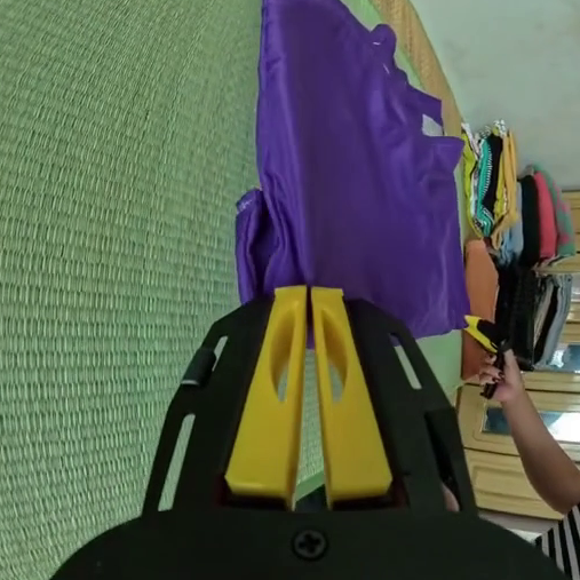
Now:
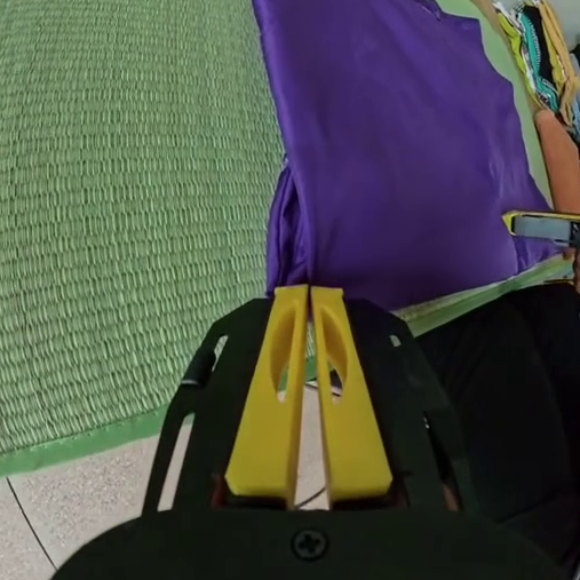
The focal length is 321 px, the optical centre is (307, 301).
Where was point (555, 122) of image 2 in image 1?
[483, 249]
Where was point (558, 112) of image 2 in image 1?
[489, 238]
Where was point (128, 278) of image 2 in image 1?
[42, 478]
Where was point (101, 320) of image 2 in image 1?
[18, 512]
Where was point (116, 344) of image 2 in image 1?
[32, 531]
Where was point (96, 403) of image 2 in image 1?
[17, 572]
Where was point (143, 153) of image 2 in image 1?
[60, 350]
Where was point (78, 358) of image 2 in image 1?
[0, 540]
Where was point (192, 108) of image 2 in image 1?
[119, 292]
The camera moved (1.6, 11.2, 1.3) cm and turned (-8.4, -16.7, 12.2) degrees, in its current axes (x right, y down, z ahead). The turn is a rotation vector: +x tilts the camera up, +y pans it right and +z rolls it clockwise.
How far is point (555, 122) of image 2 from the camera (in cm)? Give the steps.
Match in image 1: (483, 249)
Lens distortion: too large to triangulate
Estimated depth ≈ 74.5 cm
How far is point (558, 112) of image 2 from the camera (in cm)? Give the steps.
Match in image 1: (489, 238)
Lens distortion: too large to triangulate
Estimated depth ≈ 85.6 cm
